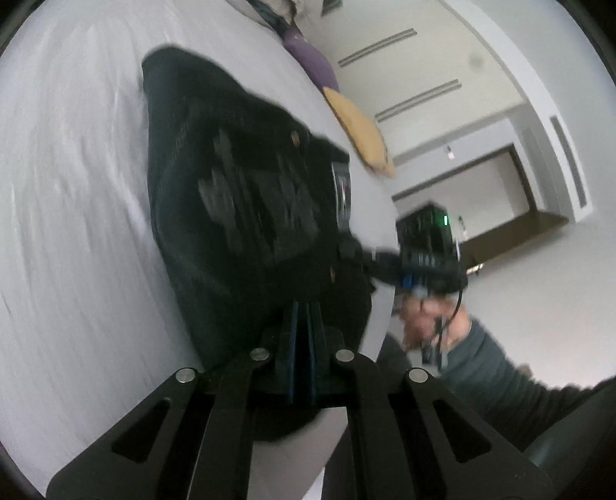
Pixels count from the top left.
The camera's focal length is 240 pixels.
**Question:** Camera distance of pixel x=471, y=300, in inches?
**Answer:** Close to 89.4 inches.

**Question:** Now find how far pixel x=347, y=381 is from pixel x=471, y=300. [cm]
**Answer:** Best guess: 303.6 centimeters.

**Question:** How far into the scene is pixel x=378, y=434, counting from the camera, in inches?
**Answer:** The depth is 1.6 inches.

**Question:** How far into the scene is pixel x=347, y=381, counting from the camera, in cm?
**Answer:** Pixel x=347, y=381 sits about 6.7 centimeters away.

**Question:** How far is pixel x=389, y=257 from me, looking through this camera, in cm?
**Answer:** I'd estimate 26.6 centimeters.

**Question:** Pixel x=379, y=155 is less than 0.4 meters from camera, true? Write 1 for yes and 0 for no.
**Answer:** 0

